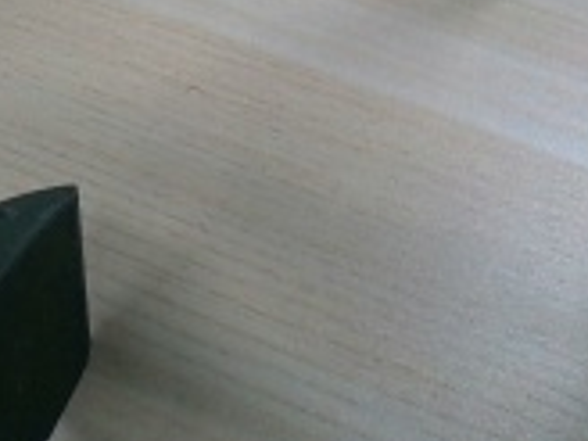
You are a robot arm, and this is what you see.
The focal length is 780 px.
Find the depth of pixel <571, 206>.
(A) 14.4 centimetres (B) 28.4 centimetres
(A) 14.4 centimetres
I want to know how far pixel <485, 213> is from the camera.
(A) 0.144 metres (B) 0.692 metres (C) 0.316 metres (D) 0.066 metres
(A) 0.144 metres
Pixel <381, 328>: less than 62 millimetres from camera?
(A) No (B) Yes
(A) No
